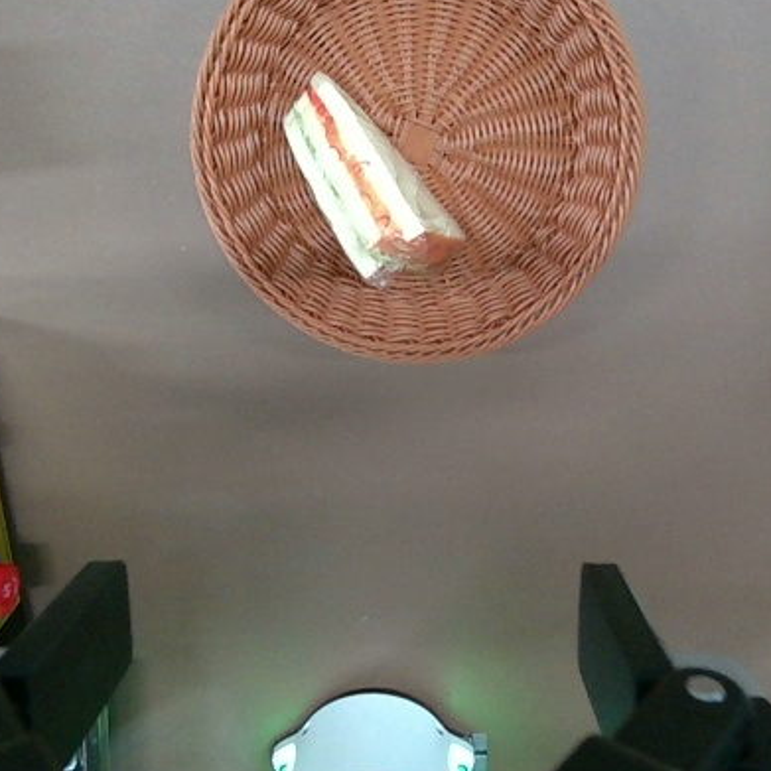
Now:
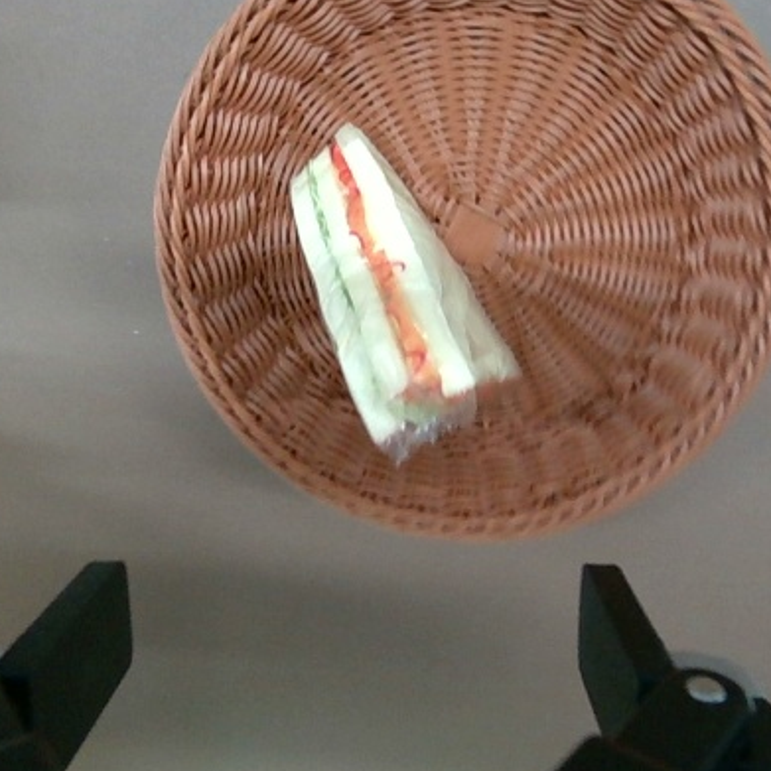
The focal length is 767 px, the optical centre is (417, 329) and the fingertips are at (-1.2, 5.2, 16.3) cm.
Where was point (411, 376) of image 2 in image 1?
[382, 231]
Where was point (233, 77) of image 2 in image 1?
[234, 49]
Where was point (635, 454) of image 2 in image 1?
[552, 282]
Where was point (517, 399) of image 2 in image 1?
[467, 258]
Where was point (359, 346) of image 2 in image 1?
[346, 219]
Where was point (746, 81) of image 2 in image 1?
[587, 6]
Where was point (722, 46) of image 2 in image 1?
out of view
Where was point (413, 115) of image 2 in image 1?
[363, 60]
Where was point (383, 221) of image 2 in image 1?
[351, 135]
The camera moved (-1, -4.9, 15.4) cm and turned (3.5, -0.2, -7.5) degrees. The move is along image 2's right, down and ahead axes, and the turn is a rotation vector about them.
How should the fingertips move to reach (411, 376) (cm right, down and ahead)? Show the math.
Same point in image 1: (382, 231)
Lens distortion: small
Without the rotation = (382, 231) rotated by (-3.5, 0.2, 7.5) degrees = (395, 275)
Parallax in y = 275 - 376 = -101 px
Pixels from centre = 275 - 329 = -54 px
Depth = (focal length · move down - pixels from centre · move ahead) / parallax = (767 · (-4.9) - (-54) · 15.4) / (-101) = (-3758.3 - (-831.6)) / (-101) = -2926.7 / (-101) = 29.0 cm
Right of the camera = (x - centre x) · depth / focal length = (411 - 417) · 29.0 / 767 = -0.2 cm
Down from the camera = (y - centre y) · depth / focal length = (376 - 329) · 29.0 / 767 = 1.8 cm
Offset = (right, down, depth) - fingertips = (-0.2, 1.8, 29.0) - (-1.2, 5.2, 16.3) = (1.0, -3.4, 12.7) cm
Between the fingers? no
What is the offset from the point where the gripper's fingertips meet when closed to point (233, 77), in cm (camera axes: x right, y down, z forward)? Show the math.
Same point in image 1: (234, 49)
Lens distortion: small
Without the rotation = (234, 49) rotated by (-3.5, 0.2, 7.5) degrees = (275, 80)
Parallax in x = 275 - 233 = 42 px
Pixels from centre = 275 - 417 = -142 px
Depth = (focal length · move right - pixels from centre · move ahead) / parallax = (767 · (-1) - (-142) · 15.4) / 42 = (-767 - (-2186.8)) / 42 = 1419.8 / 42 = 33.8 cm
Right of the camera = (x - centre x) · depth / focal length = (233 - 417) · 33.8 / 767 = -8.1 cm
Down from the camera = (y - centre y) · depth / focal length = (77 - 329) · 33.8 / 767 = -11.1 cm
Offset = (right, down, depth) - fingertips = (-8.1, -11.1, 33.8) - (-1.2, 5.2, 16.3) = (-6.9, -16.3, 17.5) cm
Between the fingers? no
